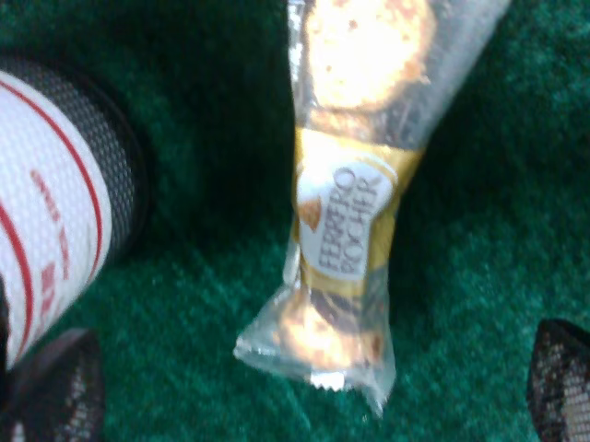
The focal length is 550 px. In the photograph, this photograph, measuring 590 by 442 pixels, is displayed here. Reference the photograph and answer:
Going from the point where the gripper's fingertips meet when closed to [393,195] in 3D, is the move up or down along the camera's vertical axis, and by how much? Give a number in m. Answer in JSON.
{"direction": "up", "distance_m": 0.038}

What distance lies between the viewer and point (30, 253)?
0.383ft

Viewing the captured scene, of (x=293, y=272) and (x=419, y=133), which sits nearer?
(x=419, y=133)

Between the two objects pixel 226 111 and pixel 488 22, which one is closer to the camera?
pixel 488 22

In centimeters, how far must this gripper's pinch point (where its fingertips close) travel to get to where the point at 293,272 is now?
5.1

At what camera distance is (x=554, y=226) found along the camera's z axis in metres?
0.181

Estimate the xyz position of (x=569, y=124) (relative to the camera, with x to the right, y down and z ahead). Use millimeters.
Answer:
(83, -30, 168)

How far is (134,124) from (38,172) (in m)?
0.058

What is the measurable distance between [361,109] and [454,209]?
2.37 inches

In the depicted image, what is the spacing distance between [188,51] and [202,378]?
4.75 inches

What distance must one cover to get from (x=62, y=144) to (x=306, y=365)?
3.75 inches

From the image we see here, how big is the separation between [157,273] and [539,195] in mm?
131

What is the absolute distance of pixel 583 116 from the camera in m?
0.167

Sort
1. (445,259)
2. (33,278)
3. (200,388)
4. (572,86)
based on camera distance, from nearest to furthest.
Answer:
(33,278), (572,86), (445,259), (200,388)

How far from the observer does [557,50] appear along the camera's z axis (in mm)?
161

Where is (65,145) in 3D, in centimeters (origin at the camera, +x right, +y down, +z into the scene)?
(-5.7, -2.0, 14.1)

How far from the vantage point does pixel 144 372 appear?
215mm

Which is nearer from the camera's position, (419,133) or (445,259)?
(419,133)

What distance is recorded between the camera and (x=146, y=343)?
8.28 inches

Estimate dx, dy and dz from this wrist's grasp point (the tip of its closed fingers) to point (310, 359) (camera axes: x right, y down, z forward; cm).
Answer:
(0.0, 1.1, 5.1)

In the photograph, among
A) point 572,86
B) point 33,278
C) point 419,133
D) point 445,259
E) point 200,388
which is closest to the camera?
point 33,278

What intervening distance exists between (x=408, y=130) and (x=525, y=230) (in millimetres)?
68

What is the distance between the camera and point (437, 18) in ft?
0.438

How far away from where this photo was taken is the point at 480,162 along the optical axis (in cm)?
17.5

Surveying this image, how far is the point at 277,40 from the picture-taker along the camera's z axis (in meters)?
0.166

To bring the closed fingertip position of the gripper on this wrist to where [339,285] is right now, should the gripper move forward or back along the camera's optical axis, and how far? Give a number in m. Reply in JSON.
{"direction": "forward", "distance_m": 0.029}

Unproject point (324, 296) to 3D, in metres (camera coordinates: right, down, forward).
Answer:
(0.008, 0.020, 0.152)
